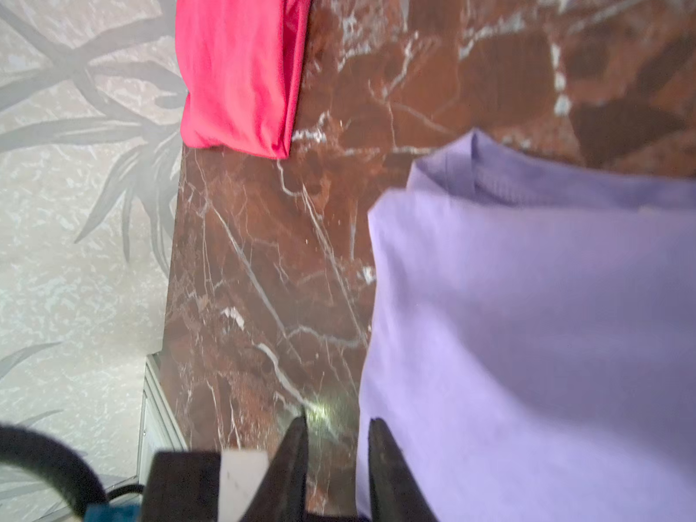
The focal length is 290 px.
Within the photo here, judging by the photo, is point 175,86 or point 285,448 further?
point 175,86

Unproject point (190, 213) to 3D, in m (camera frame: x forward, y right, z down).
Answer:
(0.398, -0.219, -0.061)

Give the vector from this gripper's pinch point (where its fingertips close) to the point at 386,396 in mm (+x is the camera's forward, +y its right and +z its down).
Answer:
(71, 27, 20)

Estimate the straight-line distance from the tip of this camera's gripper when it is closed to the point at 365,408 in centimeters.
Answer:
9.2

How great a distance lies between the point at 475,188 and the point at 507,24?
6.9 centimetres

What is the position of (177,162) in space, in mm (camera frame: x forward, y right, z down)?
(482, -288, -155)

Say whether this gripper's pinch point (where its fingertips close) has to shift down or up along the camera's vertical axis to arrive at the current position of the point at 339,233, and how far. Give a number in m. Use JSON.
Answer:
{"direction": "up", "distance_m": 0.069}

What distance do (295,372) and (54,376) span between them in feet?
1.631

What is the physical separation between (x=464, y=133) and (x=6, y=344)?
63.8 centimetres

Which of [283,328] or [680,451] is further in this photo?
[283,328]

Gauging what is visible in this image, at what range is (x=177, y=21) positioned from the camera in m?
0.325

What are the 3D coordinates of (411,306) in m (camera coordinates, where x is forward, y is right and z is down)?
(0.150, 0.032, 0.021)

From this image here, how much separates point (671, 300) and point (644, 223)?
0.025m

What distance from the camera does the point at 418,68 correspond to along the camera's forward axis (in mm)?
168

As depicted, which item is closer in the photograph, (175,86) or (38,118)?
(38,118)

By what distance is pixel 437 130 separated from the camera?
0.526ft

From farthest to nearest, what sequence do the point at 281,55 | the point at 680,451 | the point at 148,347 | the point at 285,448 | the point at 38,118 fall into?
1. the point at 148,347
2. the point at 38,118
3. the point at 281,55
4. the point at 680,451
5. the point at 285,448

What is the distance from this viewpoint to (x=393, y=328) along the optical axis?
0.516ft

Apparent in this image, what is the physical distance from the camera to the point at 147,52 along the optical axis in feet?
1.344

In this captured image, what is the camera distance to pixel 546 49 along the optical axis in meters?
0.129

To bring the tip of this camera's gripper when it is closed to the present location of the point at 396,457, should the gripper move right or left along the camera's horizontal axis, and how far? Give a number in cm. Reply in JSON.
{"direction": "right", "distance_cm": 1.8}

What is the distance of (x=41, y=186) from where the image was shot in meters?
0.379

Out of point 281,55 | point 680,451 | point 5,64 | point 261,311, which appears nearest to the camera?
point 680,451

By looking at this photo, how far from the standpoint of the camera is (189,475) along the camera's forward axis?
0.106 meters

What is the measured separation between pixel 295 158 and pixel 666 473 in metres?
0.250

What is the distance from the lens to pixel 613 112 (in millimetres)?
115

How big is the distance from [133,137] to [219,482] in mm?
496
